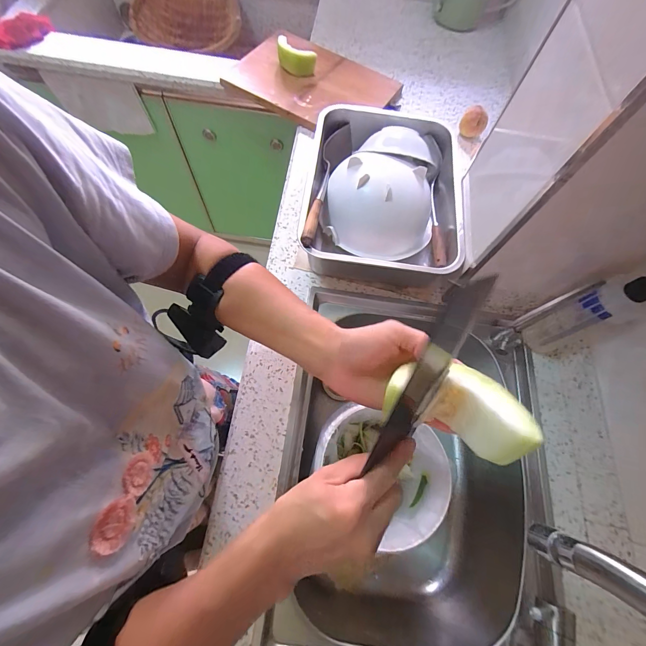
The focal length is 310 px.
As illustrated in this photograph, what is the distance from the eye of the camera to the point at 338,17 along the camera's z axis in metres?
1.053

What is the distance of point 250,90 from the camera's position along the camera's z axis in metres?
0.783

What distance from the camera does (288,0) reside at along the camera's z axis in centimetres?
102.8

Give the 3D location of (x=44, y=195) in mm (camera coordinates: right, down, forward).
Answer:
(-168, -77, 189)

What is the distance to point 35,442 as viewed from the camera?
177 millimetres

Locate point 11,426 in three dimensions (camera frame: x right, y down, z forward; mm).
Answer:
(-162, 54, 164)

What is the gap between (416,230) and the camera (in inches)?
23.39

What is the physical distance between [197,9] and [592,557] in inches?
62.16

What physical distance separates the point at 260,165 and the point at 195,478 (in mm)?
985

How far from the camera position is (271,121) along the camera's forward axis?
92.2cm

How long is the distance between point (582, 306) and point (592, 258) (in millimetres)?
71

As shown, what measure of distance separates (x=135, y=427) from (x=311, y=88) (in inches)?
33.47

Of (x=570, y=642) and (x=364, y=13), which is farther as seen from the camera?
(x=364, y=13)

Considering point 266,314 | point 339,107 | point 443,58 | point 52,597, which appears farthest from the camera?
point 443,58

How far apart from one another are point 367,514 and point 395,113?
2.454ft

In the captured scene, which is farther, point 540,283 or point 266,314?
point 540,283

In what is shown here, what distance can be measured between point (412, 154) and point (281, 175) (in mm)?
602

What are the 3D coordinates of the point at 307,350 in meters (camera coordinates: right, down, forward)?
(-0.014, 0.026, 0.298)

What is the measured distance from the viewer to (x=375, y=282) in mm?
617

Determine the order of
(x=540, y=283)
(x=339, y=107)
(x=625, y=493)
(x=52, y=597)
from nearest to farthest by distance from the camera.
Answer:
(x=52, y=597) → (x=625, y=493) → (x=540, y=283) → (x=339, y=107)

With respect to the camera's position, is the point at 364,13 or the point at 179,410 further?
the point at 364,13

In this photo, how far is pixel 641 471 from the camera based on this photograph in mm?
417

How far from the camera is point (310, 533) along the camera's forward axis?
0.748 feet
